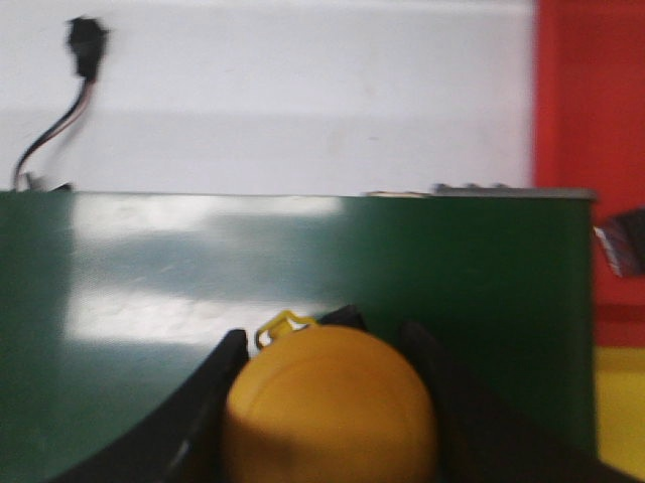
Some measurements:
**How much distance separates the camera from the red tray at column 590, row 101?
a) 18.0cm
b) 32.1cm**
b

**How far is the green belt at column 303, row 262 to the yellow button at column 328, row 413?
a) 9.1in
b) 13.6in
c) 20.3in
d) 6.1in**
d

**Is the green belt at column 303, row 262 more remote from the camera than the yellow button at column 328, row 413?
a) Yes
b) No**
a

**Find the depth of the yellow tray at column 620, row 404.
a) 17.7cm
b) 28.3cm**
b

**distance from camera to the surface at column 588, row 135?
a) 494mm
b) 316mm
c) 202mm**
b

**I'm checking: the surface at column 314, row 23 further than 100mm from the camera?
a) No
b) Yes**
b

